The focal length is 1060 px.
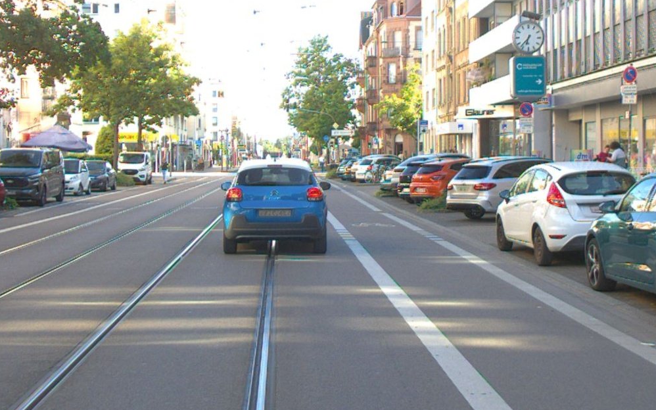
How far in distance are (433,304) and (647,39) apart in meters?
27.6

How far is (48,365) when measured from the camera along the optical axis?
7.75 metres

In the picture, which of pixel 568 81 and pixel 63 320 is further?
pixel 568 81

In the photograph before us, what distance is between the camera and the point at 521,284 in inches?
514

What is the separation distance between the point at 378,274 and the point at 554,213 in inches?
120

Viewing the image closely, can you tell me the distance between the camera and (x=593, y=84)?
40.7m

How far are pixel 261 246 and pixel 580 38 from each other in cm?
2979

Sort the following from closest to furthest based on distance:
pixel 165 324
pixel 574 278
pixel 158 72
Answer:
pixel 165 324
pixel 574 278
pixel 158 72

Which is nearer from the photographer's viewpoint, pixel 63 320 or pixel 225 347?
pixel 225 347

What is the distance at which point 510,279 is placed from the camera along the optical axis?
13.6 m

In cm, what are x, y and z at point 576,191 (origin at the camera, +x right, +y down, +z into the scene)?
(354, -18, 1519)

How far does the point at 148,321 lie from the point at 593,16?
35817 mm

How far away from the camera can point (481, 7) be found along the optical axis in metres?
62.8

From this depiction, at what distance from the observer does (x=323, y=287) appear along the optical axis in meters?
12.5

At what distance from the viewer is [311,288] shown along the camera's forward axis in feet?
40.4

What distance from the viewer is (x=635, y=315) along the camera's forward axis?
418 inches

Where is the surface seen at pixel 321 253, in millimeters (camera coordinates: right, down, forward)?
(-112, 720, 16734)

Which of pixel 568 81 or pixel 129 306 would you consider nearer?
pixel 129 306

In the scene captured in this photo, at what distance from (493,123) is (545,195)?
5254cm

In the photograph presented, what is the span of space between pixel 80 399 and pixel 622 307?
646cm

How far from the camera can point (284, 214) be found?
1649cm

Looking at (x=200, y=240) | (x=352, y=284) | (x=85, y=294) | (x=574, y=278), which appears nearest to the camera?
(x=85, y=294)

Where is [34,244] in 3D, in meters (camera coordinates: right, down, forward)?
(-5.23, 0.67, 18.87)
